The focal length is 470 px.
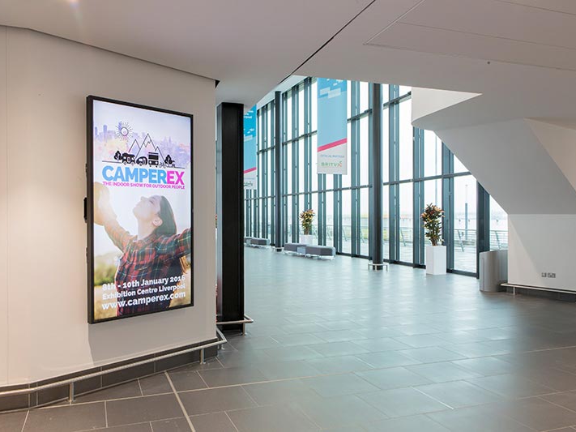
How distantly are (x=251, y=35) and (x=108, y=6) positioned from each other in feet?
3.97

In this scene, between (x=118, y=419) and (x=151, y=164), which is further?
(x=151, y=164)

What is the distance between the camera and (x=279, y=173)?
968 inches

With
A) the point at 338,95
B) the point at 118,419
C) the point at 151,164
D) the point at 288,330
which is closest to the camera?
the point at 118,419

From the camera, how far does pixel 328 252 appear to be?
18.7m

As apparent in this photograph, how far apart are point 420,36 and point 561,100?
12.1 ft

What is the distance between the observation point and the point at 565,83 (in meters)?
6.10

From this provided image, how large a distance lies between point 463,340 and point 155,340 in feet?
13.2

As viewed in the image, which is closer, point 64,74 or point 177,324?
point 64,74

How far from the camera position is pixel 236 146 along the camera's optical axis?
663cm

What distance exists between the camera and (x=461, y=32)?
4.40 metres

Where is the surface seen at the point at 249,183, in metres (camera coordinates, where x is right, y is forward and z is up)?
(-1.57, 19.34, 1.33)

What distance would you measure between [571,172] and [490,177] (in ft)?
4.76

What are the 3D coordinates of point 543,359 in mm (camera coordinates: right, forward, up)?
(2986, 5607, -1679)

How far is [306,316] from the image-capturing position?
26.0 ft

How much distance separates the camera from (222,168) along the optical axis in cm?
651

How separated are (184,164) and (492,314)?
237 inches

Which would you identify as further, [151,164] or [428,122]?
[428,122]

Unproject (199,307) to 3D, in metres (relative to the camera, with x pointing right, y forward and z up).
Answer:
(-1.02, 5.41, -1.05)

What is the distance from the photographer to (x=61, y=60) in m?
4.27

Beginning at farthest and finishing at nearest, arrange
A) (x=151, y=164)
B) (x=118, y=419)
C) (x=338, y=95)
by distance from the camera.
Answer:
(x=338, y=95)
(x=151, y=164)
(x=118, y=419)

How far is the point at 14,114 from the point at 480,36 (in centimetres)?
428

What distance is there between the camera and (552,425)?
3802 millimetres
